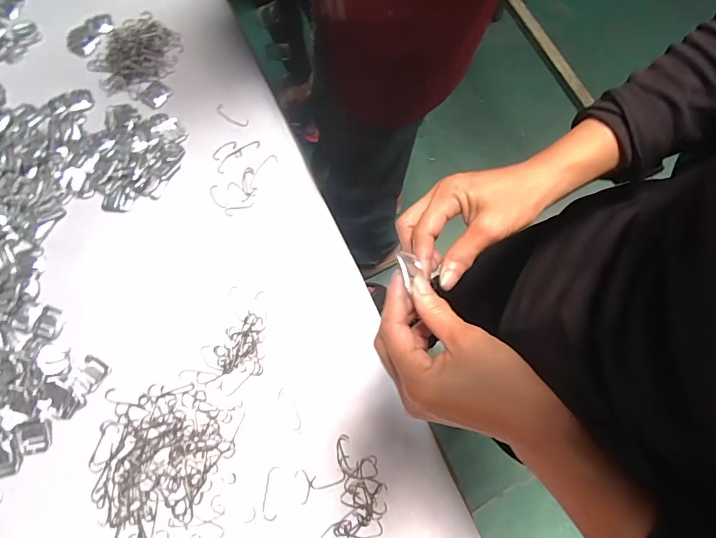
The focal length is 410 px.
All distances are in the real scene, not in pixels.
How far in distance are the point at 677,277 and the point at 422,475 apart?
0.280 metres

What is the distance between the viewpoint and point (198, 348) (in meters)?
0.429

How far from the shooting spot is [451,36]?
494 millimetres

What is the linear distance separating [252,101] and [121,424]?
392mm

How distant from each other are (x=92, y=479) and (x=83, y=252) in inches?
9.46

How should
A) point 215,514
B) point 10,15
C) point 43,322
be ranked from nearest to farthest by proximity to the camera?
point 215,514
point 43,322
point 10,15

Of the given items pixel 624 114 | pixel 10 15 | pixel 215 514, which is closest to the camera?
pixel 624 114

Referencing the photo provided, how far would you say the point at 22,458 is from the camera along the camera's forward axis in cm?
40.2

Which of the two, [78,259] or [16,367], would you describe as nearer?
[16,367]

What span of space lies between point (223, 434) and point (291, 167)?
300mm

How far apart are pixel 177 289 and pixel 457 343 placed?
0.330 metres

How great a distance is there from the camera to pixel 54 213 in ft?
1.553

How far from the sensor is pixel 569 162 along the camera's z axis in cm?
30.0

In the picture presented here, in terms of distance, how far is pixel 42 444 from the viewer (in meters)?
0.406

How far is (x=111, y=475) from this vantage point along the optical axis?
0.397 metres

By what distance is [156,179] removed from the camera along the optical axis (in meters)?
0.484

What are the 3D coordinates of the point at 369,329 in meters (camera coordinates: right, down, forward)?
(0.012, 0.064, 0.434)

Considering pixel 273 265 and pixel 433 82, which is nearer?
pixel 273 265

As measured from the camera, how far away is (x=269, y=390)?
0.416 meters

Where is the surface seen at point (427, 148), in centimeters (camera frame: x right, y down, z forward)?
(22.8, -39.4, 134.6)

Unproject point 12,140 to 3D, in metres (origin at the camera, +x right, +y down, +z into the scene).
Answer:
(-0.418, -0.156, 0.498)

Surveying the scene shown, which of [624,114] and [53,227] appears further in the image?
[53,227]

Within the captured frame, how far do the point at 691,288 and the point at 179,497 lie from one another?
17.31 inches
